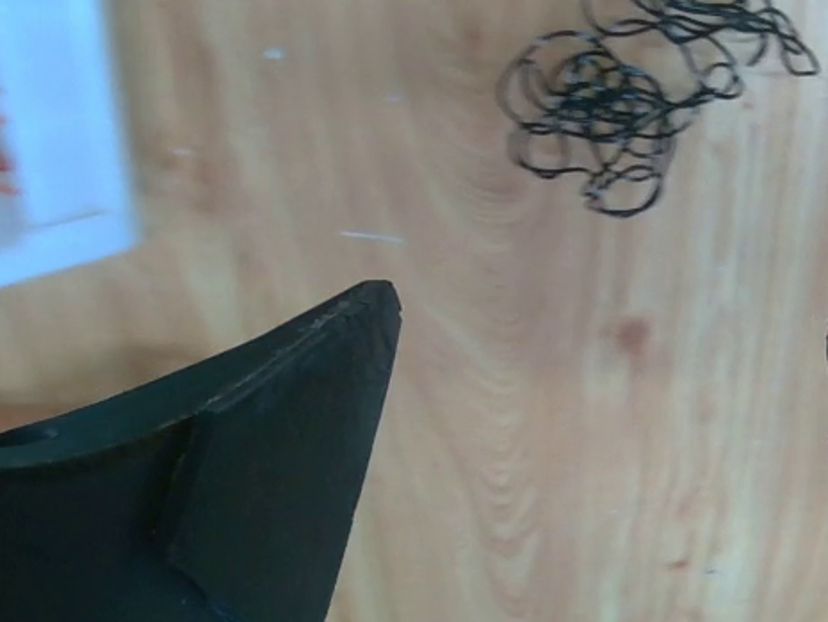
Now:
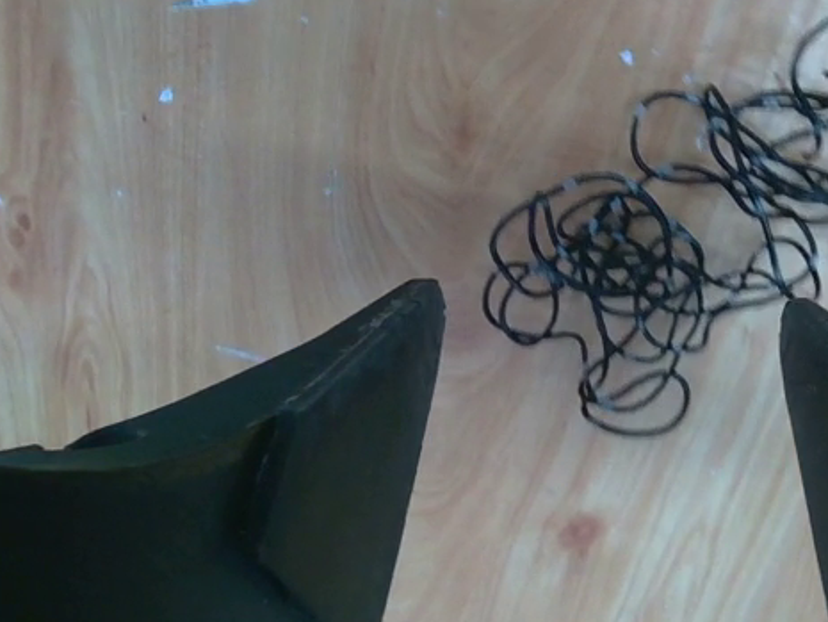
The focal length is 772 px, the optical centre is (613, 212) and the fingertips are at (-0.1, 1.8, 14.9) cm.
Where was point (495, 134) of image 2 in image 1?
[495, 31]
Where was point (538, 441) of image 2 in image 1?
[582, 263]
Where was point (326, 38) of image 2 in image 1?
out of view
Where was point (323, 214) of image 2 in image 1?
[391, 118]
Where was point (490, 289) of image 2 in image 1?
[513, 144]
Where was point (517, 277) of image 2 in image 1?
[532, 132]
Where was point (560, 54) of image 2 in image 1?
out of view
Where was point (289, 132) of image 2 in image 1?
[357, 63]
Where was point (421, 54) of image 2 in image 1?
out of view
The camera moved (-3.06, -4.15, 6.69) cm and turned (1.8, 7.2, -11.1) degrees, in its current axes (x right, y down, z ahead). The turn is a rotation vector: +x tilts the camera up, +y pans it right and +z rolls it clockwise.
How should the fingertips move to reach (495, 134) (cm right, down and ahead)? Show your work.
Same point in image 1: (495, 31)
Lens distortion: small
With the camera's turn undone = (495, 31) rotated by (-1.8, -7.2, 11.1) degrees = (431, 23)
Disparity in y = 23 - 134 = -111 px
Pixels from centre = 23 - 212 = -189 px
Depth = (focal length · move down - pixels from centre · move ahead) / disparity = (772 · (-4.15) - (-189) · 6.69) / (-111) = (-3203.8 - (-1264.41)) / (-111) = -1939.39 / (-111) = 17.5 cm
Right of the camera = (x - centre x) · depth / focal length = (495 - 613) · 17.5 / 772 = -2.7 cm
Down from the camera = (y - centre y) · depth / focal length = (134 - 212) · 17.5 / 772 = -1.8 cm
From the fingertips = (right, down, depth) - fingertips = (-2.7, -1.8, 17.5) - (-0.1, 1.8, 14.9) = (-2.6, -3.6, 2.6) cm
Is that point where the fingertips would close? no
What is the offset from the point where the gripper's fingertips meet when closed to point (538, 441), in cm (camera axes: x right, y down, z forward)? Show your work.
Same point in image 1: (582, 263)
Lens distortion: small
With the camera's turn undone = (582, 263) rotated by (-1.8, -7.2, 11.1) degrees = (472, 272)
Disparity in y = 272 - 441 = -169 px
Pixels from centre = 272 - 212 = 60 px
Depth = (focal length · move down - pixels from centre · move ahead) / disparity = (772 · (-4.15) - 60 · 6.69) / (-169) = (-3203.8 - 401.4) / (-169) = -3605.2 / (-169) = 21.3 cm
Right of the camera = (x - centre x) · depth / focal length = (538 - 613) · 21.3 / 772 = -2.1 cm
Down from the camera = (y - centre y) · depth / focal length = (441 - 212) · 21.3 / 772 = 6.3 cm
From the fingertips = (right, down, depth) - fingertips = (-2.1, 6.3, 21.3) - (-0.1, 1.8, 14.9) = (-2.0, 4.5, 6.4) cm
Is that point where the fingertips would close? no
